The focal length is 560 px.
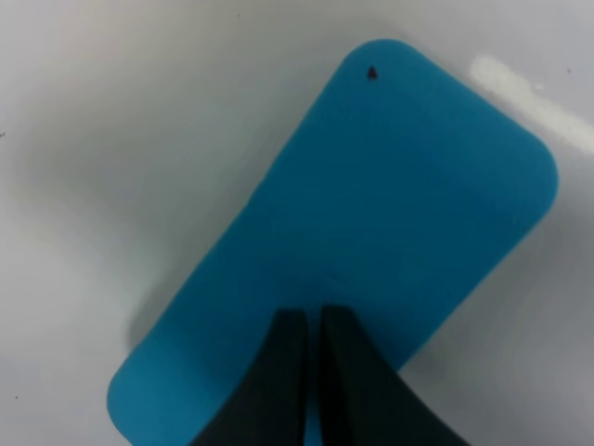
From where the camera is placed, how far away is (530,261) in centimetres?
10.5

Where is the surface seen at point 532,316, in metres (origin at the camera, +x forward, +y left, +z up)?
(0.109, -0.046, -0.017)

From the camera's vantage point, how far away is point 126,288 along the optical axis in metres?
0.129

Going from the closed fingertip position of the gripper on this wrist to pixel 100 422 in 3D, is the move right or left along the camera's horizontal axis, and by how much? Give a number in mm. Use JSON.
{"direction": "left", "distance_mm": 43}

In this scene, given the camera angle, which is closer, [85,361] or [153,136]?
[85,361]

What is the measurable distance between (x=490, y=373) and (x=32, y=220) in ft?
0.356

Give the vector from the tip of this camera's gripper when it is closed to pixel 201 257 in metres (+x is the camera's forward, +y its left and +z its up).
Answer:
(0.004, 0.025, 0.024)

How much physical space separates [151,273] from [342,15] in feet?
0.227

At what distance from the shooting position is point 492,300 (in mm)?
108

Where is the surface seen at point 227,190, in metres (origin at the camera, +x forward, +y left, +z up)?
(0.121, 0.015, 0.008)

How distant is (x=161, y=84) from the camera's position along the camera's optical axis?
12.5 cm

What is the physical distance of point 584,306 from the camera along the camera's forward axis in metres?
0.103

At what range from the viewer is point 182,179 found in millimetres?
124

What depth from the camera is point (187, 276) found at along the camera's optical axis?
0.125 meters

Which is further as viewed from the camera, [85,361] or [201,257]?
[201,257]

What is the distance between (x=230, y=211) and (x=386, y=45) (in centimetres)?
4.7

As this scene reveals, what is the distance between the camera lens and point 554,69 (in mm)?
102

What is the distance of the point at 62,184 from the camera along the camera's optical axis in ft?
0.435

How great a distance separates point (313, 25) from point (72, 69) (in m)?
0.058

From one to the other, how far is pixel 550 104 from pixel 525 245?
0.026 meters

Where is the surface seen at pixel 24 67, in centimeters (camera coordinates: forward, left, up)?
(13.4, 6.4, 3.8)

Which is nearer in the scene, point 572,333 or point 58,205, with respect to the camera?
point 572,333

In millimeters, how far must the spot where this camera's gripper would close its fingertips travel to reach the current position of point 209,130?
57

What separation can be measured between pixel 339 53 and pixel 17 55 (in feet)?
0.258
